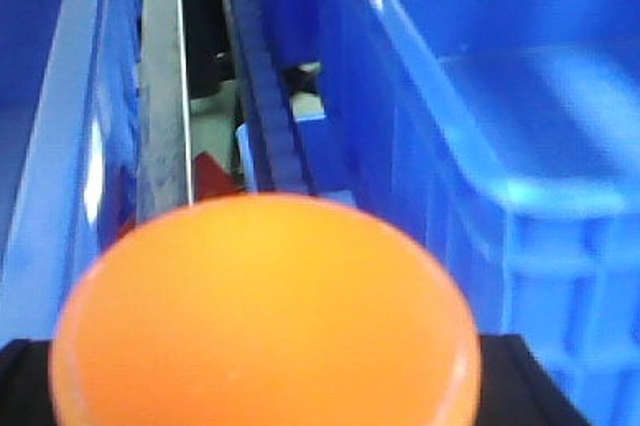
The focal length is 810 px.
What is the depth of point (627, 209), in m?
0.27
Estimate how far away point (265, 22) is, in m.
0.70
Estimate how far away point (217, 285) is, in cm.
9.0
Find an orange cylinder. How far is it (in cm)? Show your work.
Position in the image: (265, 359)
Edges: (53, 392), (477, 392)
Apparent size = 477 - 53 = 424 px
Actual size: about 4.4 cm
Depth = focal length * actual size / apparent size = 810 * 4.4 / 424 = 8.4 cm
